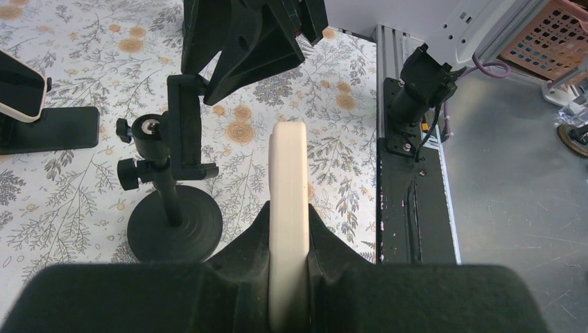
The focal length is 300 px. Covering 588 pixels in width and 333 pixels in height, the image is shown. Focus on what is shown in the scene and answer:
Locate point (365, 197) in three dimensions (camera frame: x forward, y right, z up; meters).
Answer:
(0.471, 0.111, -0.044)

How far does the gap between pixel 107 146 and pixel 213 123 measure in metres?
0.153

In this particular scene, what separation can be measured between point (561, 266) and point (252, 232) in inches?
23.90

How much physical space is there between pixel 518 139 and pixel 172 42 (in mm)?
742

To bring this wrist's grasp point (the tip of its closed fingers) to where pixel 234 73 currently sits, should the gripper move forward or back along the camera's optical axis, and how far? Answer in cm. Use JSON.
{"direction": "forward", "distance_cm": 5.5}

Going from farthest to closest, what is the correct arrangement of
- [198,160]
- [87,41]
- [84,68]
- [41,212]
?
1. [87,41]
2. [84,68]
3. [41,212]
4. [198,160]

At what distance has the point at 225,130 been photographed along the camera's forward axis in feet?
1.568

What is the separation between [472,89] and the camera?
27.73 inches

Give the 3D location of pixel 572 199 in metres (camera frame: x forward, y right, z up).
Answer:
(0.578, 0.543, -0.059)

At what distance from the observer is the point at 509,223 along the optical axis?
20.02 inches

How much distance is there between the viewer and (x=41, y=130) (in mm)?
399

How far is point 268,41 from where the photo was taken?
194mm

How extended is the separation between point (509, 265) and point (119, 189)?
1.923 feet

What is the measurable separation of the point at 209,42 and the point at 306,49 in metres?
0.469

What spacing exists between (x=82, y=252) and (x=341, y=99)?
1.551ft

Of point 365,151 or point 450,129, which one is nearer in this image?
point 365,151

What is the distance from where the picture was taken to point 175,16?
601 mm

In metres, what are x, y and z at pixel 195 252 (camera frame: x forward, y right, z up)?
(0.360, -0.121, -0.101)

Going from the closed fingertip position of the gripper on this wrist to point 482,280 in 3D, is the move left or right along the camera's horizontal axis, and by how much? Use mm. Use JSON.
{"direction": "right", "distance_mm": 23}

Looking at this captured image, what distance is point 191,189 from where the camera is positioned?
0.402 metres

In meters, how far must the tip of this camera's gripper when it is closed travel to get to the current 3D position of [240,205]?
0.279

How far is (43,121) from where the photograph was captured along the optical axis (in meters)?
0.406

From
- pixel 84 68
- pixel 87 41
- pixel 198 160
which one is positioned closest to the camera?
pixel 198 160

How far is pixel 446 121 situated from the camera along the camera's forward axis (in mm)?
604

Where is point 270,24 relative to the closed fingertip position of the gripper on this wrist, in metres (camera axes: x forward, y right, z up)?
(0.024, -0.013, 0.103)

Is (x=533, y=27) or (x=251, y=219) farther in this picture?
(x=533, y=27)
